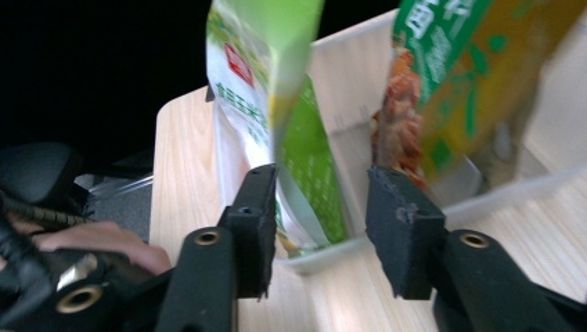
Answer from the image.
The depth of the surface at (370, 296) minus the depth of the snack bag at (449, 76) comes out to 6.1 cm.
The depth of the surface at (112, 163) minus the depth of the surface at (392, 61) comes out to 91.0 cm.
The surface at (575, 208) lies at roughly 20.8 cm from the camera.
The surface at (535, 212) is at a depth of 21.3 cm.
